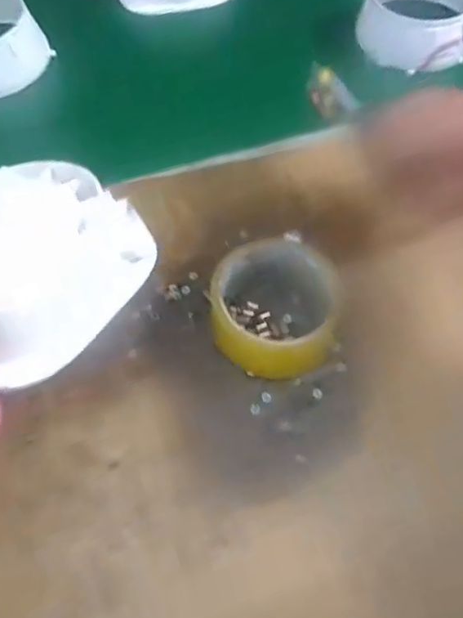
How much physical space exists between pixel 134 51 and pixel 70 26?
100mm

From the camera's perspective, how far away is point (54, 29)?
28.22 inches

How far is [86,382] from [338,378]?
179 mm

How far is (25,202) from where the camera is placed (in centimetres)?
33.5

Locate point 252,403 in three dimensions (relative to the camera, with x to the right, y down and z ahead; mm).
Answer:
(16, 66, 388)

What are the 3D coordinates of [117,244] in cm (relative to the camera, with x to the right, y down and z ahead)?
(-6.5, -3.7, 33.0)

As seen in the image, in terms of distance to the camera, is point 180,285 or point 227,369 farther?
point 180,285

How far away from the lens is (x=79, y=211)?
1.080ft

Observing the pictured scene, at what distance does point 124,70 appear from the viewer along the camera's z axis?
800mm

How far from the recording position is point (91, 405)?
0.401m

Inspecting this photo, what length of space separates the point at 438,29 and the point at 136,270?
1.357 ft

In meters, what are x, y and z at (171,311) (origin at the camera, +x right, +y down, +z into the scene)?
(-0.044, 0.002, 0.430)

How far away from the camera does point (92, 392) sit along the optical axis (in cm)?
40.5

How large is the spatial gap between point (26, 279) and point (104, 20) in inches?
22.26

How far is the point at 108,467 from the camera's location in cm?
37.6

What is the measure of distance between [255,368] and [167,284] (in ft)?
0.354

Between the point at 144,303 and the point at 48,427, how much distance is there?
11.2 centimetres

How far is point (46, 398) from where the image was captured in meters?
0.401

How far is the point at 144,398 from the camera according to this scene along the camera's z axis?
1.315 ft
